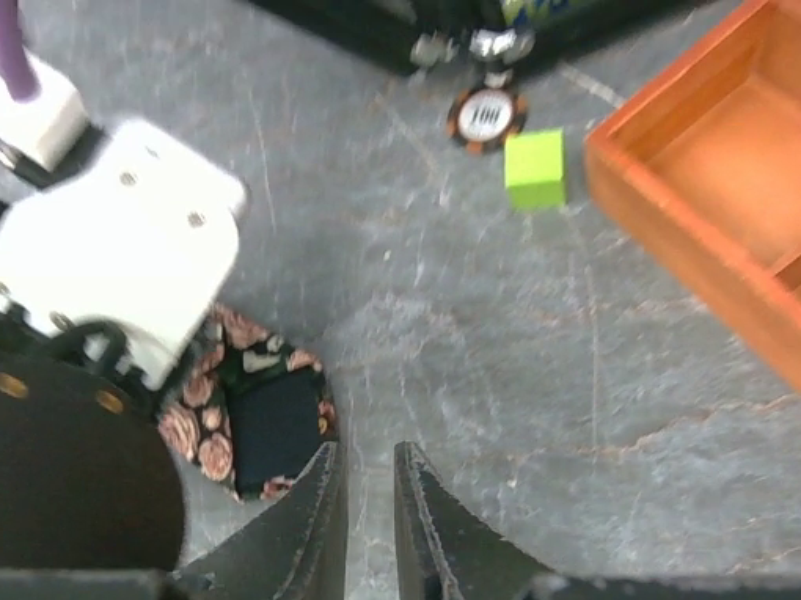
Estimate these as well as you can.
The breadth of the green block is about 2.6 cm.
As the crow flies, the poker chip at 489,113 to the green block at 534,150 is 5.1 cm.
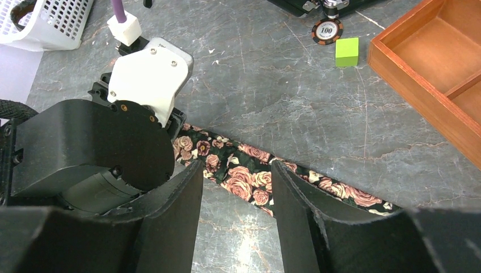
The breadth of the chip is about 3.8 cm.
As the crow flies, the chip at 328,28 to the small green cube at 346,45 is 5.2 cm.
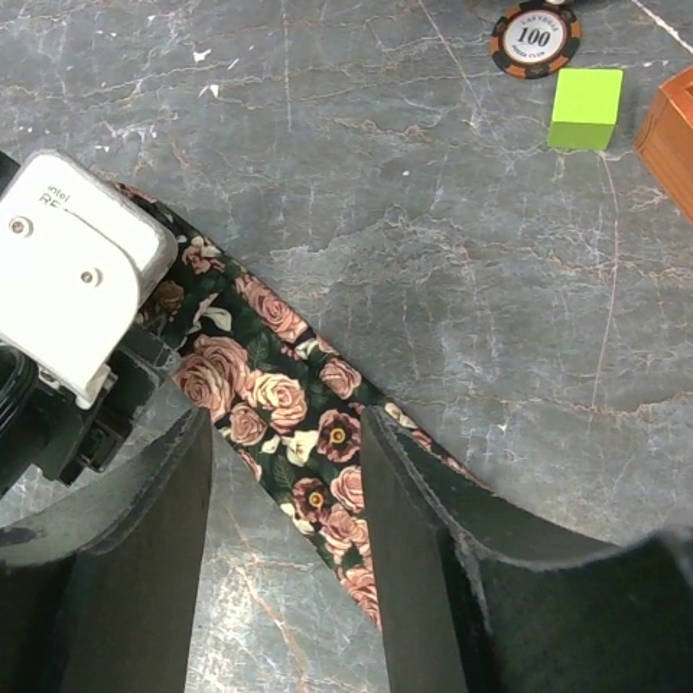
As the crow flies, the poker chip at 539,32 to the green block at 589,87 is 5.2 cm.
